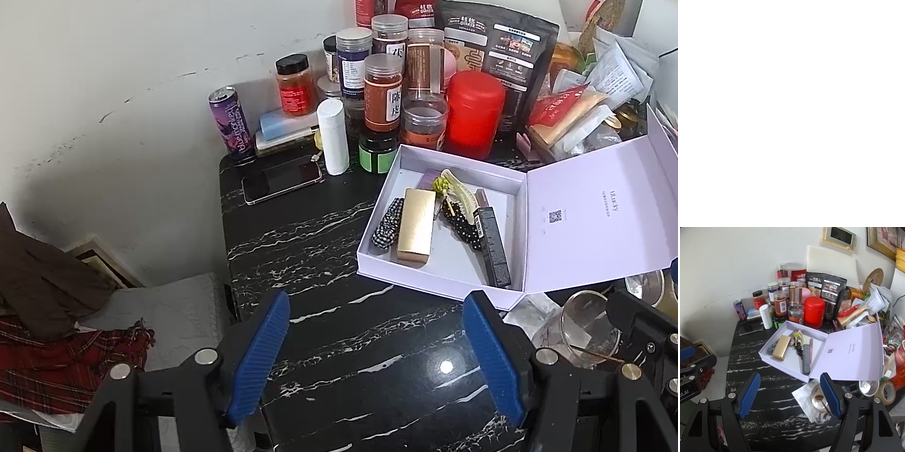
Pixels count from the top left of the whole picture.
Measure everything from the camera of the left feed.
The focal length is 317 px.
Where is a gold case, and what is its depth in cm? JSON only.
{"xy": [417, 226], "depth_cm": 43.0}
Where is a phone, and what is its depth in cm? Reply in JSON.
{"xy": [282, 179], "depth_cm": 54.7}
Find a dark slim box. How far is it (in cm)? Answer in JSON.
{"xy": [494, 246], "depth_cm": 41.5}
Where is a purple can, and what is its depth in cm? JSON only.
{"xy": [230, 122], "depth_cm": 52.1}
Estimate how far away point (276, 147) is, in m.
0.586
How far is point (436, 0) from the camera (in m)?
0.498
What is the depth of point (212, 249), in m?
0.802
